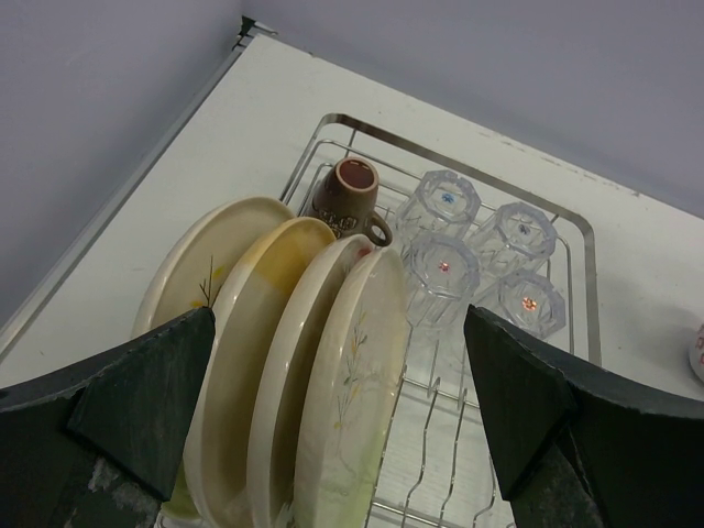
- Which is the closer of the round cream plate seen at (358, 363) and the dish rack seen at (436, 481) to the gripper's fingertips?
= round cream plate
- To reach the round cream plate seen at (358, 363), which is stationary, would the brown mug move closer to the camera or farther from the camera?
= closer
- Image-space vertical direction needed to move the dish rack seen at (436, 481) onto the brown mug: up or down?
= up
